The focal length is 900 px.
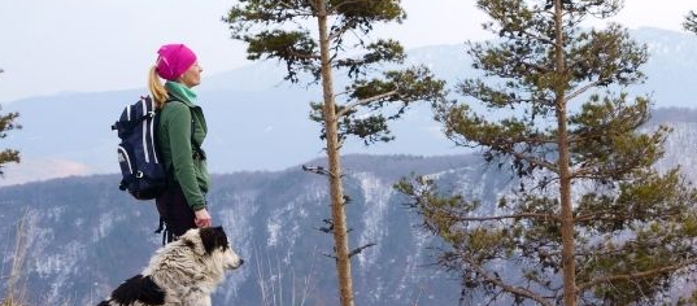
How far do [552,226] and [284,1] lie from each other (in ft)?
22.8

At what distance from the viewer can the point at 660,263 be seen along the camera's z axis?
17052 millimetres

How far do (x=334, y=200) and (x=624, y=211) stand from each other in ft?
18.7

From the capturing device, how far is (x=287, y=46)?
17833 mm

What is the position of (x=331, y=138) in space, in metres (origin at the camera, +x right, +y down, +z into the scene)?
(-0.31, -0.29, 17.84)

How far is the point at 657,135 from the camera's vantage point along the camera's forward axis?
16.7 m

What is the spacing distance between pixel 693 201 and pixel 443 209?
4.96 metres

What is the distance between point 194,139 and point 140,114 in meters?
0.38

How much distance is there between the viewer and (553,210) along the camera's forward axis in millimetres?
18278

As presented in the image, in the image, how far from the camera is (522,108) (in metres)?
18.2

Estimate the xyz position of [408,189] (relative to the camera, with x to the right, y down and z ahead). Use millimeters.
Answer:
(1225, 751, 18360)

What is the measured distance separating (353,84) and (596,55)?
16.3 ft

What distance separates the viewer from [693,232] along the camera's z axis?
16451mm

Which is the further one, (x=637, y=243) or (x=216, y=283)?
(x=637, y=243)

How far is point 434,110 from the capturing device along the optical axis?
17814 mm

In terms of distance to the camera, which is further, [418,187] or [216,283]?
[418,187]

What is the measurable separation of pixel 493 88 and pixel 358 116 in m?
2.77

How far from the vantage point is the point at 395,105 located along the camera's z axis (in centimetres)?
1879

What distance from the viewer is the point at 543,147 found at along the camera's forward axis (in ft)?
60.5

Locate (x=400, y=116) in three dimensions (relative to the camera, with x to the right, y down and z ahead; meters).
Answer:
(1.08, -0.76, 18.61)
